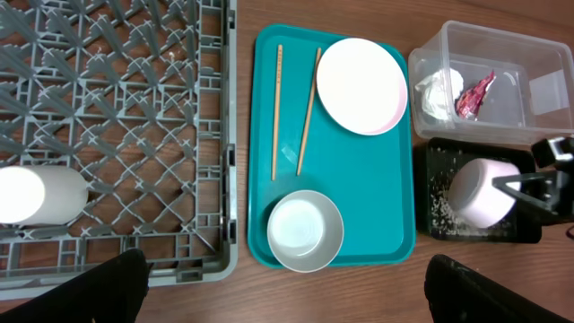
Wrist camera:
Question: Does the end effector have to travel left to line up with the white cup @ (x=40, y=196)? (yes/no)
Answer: yes

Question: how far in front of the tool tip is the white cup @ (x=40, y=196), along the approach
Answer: 7.0 in

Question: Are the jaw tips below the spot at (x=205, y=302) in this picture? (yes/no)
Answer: no

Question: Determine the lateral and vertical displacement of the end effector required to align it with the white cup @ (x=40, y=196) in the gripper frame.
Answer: left 10.0 in, down 3.5 in

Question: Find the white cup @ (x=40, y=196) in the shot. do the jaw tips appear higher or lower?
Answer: lower

